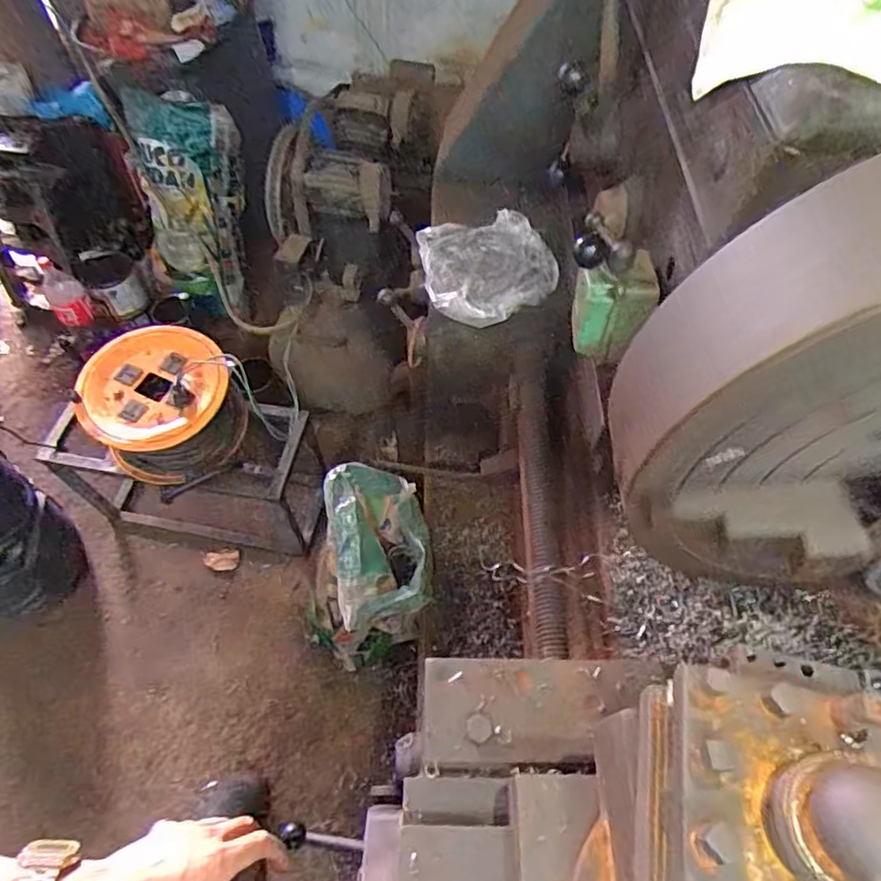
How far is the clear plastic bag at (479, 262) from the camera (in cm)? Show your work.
Opposite edges: (425, 288), (554, 256)
Actual size ≈ 20.8 cm
Size in the image = √((554 - 425)² + (288 - 256)²) = 133 px
Focal length ≈ 620 px
Depth = focal length × actual size / size in the image = 620 × 20.8 / 133 = 97.0 cm
